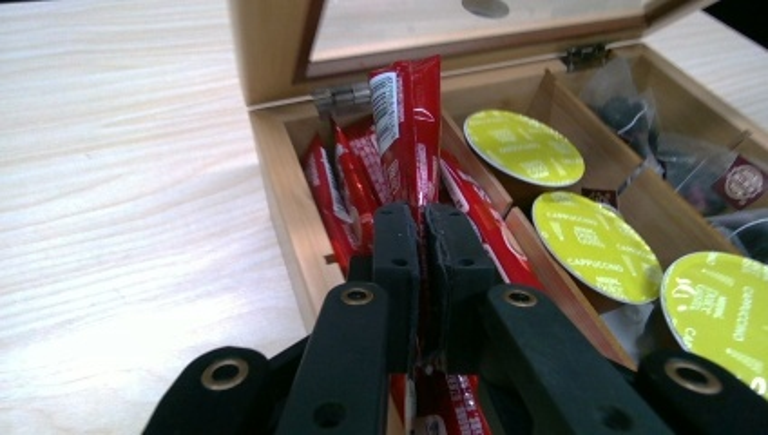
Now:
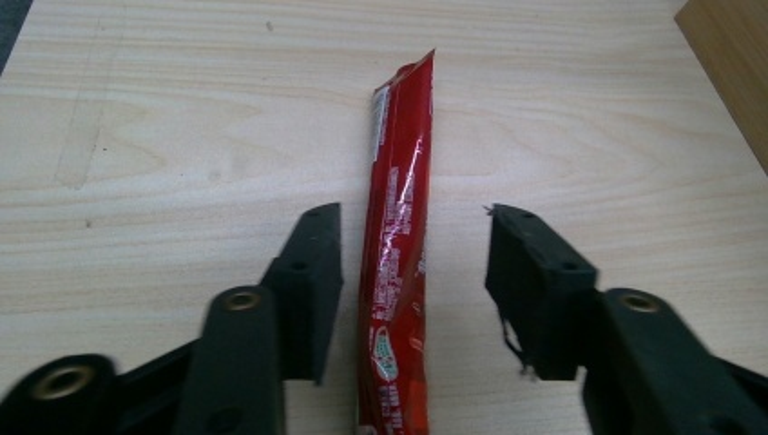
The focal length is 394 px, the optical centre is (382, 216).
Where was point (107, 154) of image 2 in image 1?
out of view
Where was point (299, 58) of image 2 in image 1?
out of view
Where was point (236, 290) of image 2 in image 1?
on the gripper
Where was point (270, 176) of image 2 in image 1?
out of view
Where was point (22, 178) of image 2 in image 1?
out of view
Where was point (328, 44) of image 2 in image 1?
out of view
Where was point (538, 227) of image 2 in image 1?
on the gripper
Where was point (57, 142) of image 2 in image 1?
out of view
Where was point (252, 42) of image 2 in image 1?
out of view
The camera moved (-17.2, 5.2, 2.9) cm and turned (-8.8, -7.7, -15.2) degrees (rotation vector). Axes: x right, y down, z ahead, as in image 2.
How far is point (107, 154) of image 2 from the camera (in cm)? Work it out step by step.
In image 1: out of view, so can't triangulate
Depth ≈ 12.9 cm
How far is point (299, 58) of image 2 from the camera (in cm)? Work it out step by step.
In image 1: out of view, so can't triangulate
Depth ≈ 15.6 cm
